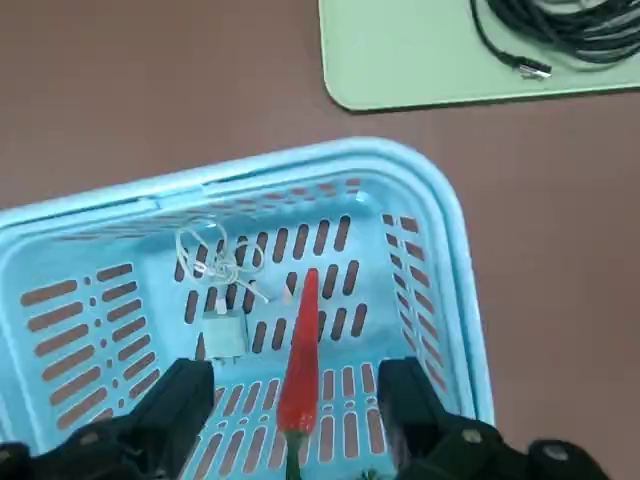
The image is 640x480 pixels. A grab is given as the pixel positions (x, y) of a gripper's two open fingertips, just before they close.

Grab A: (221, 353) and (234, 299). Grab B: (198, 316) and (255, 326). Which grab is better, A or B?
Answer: B

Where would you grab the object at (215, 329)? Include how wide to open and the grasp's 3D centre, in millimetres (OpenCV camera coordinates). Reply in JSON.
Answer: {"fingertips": [[199, 329], [256, 324]], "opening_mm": 63, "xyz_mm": [-101, 89, 412]}

